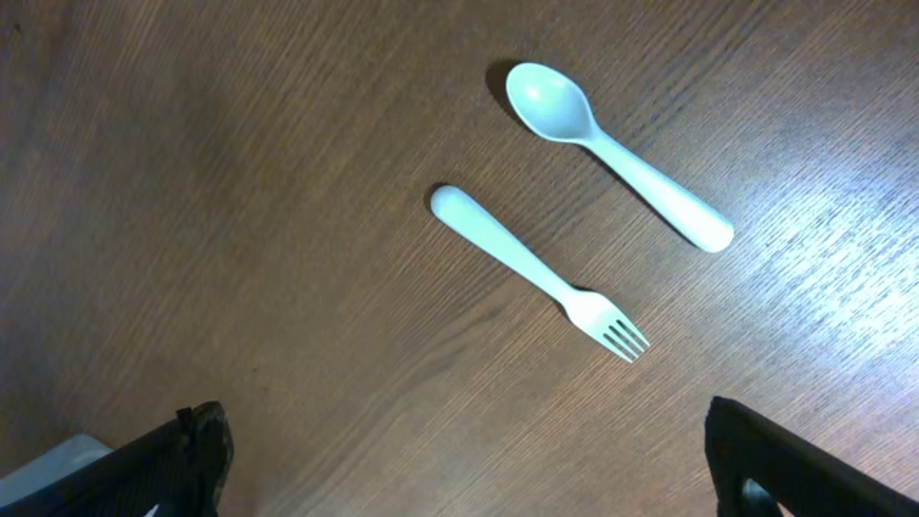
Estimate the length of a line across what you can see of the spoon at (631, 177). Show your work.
True size ≈ 15.8 cm
Edge pixels: (513, 71), (715, 252)
Apparent size = √((715 - 513)² + (252 - 71)²) = 271 px
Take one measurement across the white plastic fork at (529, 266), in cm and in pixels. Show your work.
True size ≈ 16.9 cm
Edge pixels: (432, 194), (643, 351)
Apparent size = √((643 - 432)² + (351 - 194)²) = 263 px
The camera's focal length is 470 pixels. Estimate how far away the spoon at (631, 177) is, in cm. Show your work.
Distance from the camera = focal length × true size / apparent size = 470 × 15.8 / 271 = 27.4 cm
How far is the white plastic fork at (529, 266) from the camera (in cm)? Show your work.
Distance from the camera = focal length × true size / apparent size = 470 × 16.9 / 263 = 30.2 cm
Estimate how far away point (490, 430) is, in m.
0.331
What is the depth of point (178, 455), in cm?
7.9
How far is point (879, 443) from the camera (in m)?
0.304
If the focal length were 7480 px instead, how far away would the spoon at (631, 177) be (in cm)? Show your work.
Distance from the camera = focal length × true size / apparent size = 7480 × 15.8 / 271 = 436.1 cm
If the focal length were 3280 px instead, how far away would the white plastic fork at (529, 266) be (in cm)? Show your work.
Distance from the camera = focal length × true size / apparent size = 3280 × 16.9 / 263 = 210.8 cm
